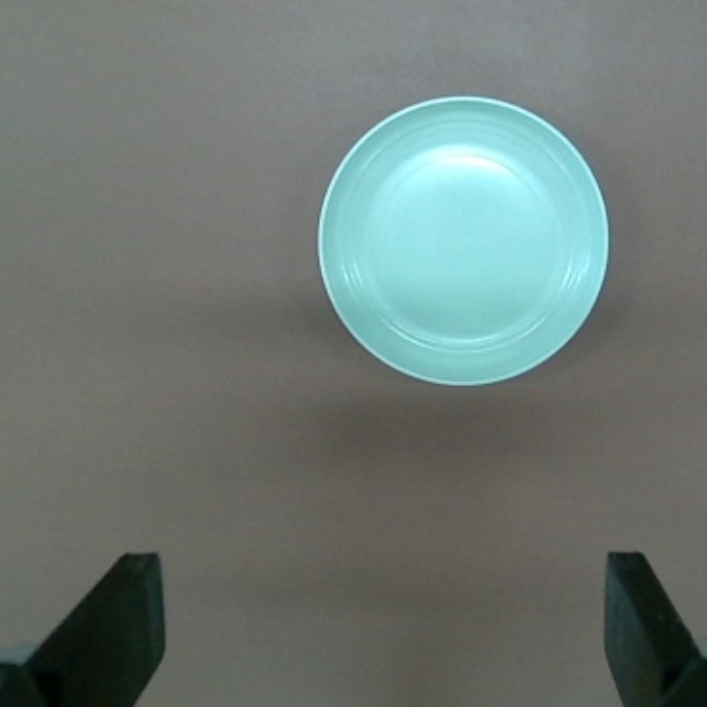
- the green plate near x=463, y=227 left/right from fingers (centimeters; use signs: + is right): 3.1
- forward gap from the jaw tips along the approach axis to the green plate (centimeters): 37.3
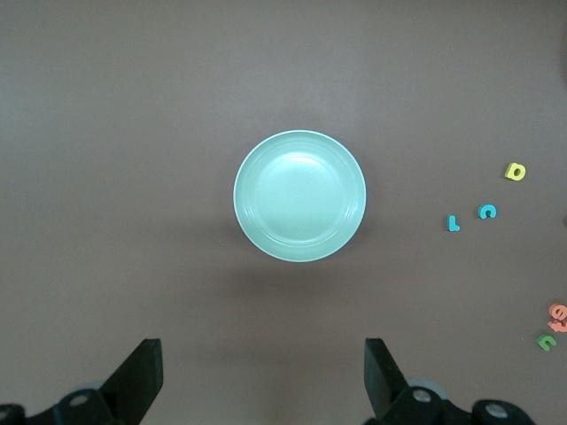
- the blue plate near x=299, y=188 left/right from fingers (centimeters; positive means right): 3.1
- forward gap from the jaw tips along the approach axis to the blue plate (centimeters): 37.3
